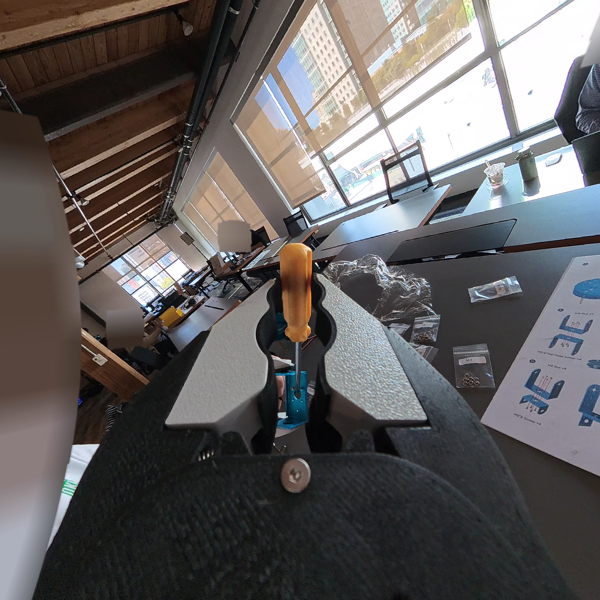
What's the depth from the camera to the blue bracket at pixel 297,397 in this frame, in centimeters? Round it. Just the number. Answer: 23
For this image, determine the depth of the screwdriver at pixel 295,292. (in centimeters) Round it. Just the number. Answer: 14
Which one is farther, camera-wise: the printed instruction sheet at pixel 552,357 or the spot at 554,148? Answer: spot at 554,148
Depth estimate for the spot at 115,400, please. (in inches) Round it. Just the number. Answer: 191
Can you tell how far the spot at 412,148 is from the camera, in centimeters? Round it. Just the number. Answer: 235
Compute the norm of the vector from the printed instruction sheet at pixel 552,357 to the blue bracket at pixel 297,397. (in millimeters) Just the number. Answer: 287
